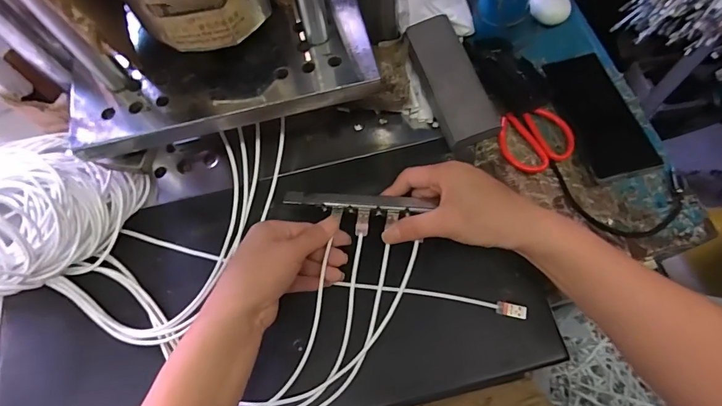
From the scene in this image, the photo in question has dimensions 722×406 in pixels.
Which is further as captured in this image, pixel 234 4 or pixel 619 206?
pixel 619 206

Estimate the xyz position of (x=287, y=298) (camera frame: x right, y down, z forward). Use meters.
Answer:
(-0.073, 0.095, 0.412)

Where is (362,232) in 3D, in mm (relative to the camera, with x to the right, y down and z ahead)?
(2, 30, 411)

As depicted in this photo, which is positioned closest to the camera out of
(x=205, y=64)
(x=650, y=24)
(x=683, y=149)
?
(x=205, y=64)

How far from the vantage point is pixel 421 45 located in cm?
47.4

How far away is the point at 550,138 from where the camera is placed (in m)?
0.464

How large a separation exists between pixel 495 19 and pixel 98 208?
479mm

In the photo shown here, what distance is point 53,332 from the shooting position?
41.3 cm

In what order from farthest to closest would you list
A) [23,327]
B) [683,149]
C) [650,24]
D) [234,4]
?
[683,149], [650,24], [23,327], [234,4]

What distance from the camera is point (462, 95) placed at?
0.442 m

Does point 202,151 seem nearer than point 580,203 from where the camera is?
No

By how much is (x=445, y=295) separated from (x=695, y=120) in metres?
1.496

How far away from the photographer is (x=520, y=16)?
476 mm

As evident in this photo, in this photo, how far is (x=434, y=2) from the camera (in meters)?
0.500

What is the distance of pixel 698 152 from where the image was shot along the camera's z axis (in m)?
1.187

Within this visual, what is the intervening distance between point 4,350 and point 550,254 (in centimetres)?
53.3

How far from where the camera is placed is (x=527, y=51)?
51.3 cm

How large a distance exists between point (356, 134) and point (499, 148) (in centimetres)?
16.5

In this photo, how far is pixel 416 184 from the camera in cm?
41.0

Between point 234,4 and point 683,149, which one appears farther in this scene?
point 683,149

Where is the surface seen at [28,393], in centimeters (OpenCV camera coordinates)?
(-31.6, 18.1, 39.2)

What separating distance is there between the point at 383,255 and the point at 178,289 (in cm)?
21.4

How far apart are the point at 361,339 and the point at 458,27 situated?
0.376 meters
